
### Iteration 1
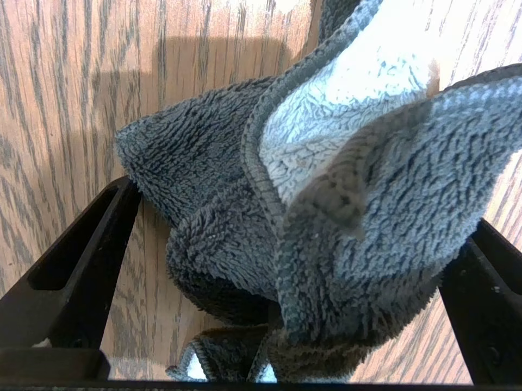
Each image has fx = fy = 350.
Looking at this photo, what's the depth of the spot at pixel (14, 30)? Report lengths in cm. 8.9 cm
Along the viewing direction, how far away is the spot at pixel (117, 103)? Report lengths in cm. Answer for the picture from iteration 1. 10.1 cm

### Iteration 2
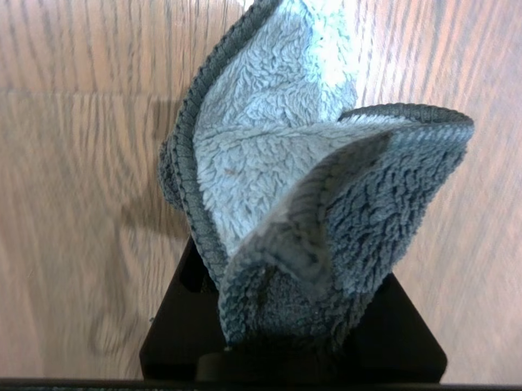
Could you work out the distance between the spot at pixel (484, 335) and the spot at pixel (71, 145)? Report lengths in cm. 41.9 cm

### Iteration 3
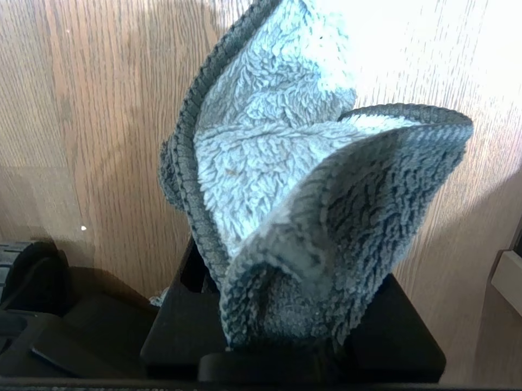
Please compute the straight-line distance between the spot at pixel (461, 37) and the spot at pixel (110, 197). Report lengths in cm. 48.3 cm
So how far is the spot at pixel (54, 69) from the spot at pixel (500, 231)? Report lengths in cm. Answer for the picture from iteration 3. 63.6 cm
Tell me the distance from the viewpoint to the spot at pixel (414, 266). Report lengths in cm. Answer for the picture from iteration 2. 31.6 cm
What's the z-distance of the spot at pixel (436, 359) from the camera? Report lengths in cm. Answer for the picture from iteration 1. 17.2 cm
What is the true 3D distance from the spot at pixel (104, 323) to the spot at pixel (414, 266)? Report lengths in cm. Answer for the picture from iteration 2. 27.7 cm
